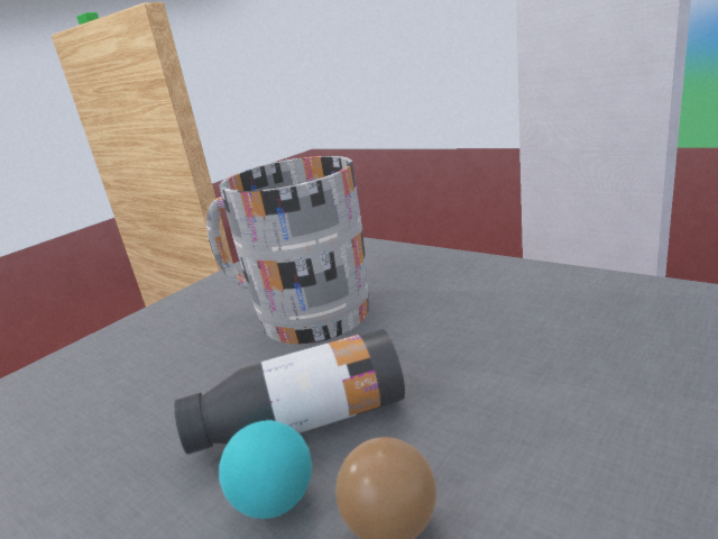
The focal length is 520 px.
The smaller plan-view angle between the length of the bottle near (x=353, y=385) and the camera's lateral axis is 17°.
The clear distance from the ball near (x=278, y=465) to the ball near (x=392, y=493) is 0.017m.
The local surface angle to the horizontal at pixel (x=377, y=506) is 61°.
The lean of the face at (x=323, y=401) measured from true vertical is 11°.
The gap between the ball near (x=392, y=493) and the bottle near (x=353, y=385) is 0.044m.
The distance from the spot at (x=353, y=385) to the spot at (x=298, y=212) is 0.124m.
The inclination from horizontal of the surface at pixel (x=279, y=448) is 38°.
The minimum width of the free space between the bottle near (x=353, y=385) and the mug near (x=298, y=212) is 0.061m.
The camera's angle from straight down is 67°.
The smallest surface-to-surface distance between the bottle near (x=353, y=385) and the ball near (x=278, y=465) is 0.008m.
